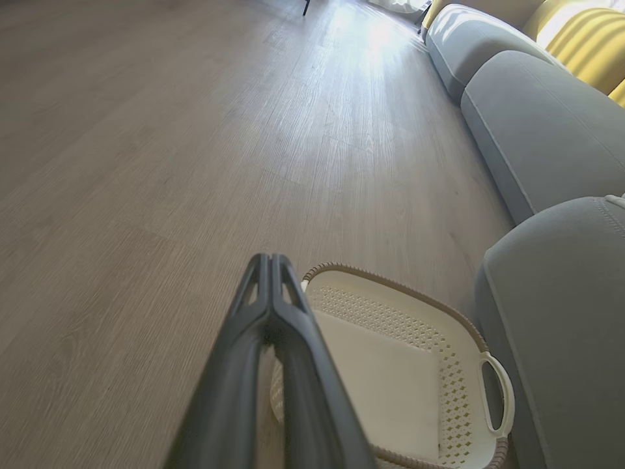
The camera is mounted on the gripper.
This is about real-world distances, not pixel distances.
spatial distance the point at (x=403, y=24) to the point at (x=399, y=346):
135.3 inches.
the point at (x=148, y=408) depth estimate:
16.4 inches.
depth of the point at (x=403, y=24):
121.2 inches.
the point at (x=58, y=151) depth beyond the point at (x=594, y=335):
6.4 inches.
